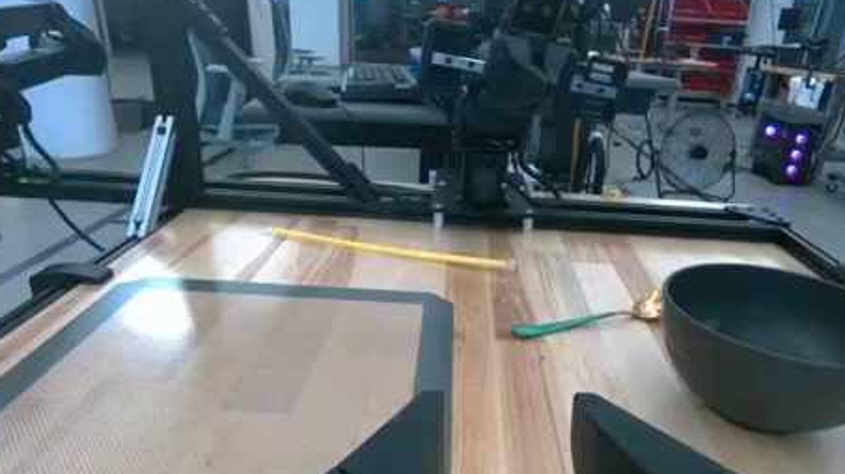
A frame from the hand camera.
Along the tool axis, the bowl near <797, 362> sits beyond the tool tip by 0.193 m.
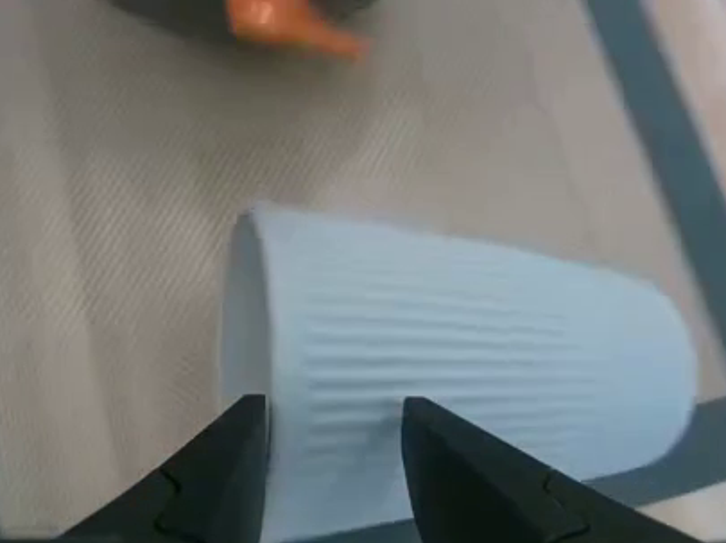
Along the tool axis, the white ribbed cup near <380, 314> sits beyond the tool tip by 0.017 m.
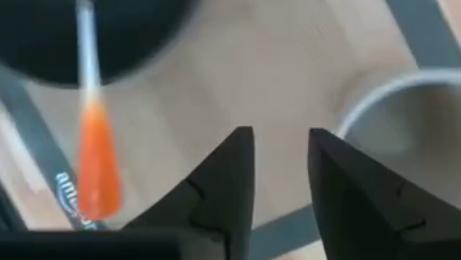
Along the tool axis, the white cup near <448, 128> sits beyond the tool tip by 0.132 m.
